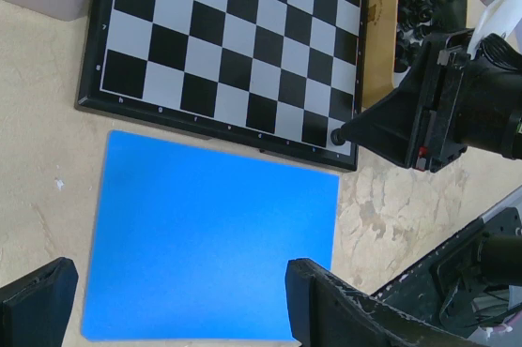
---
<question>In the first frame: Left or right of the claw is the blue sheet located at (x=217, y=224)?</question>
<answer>right</answer>
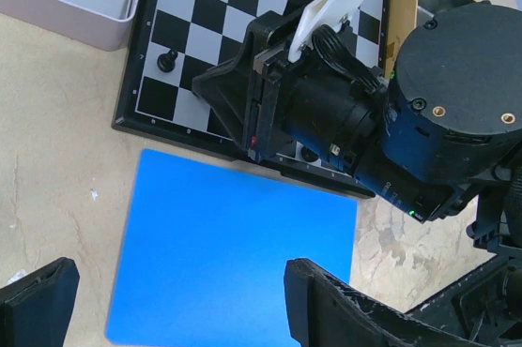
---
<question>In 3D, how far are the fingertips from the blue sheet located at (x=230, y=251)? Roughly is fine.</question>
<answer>22 cm</answer>
